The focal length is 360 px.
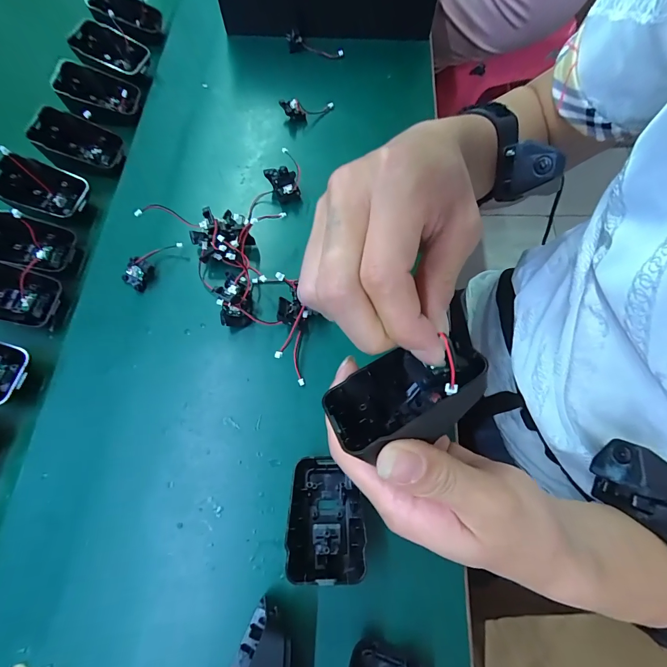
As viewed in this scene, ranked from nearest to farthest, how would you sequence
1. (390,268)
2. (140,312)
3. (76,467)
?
(390,268)
(76,467)
(140,312)

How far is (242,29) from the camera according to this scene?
433mm

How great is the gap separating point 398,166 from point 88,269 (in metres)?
0.303

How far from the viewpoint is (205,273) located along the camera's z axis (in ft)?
0.959

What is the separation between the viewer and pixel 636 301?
23.1 centimetres

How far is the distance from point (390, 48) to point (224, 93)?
0.629 feet

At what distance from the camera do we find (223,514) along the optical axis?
234 mm

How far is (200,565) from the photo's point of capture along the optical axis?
0.224 meters

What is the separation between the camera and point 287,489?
9.43 inches

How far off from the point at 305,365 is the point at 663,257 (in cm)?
23.6

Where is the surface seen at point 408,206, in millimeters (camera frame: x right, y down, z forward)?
(27, -46, 131)

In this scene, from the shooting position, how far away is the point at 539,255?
0.355 meters

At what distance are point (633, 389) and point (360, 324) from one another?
0.245 m

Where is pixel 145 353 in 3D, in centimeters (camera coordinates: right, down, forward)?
(-14.5, 1.5, 27.4)

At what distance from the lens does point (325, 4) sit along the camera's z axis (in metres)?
0.434

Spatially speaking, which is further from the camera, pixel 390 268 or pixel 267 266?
pixel 267 266

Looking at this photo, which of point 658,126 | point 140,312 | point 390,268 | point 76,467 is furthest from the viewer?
point 140,312

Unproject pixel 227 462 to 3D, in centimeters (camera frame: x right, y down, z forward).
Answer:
(-7.3, 8.9, 24.4)

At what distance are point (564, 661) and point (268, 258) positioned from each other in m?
0.362

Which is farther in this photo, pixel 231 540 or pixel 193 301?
pixel 193 301

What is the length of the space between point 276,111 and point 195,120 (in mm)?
81

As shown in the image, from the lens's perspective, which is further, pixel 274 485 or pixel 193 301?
pixel 193 301

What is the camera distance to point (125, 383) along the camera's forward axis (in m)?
0.266
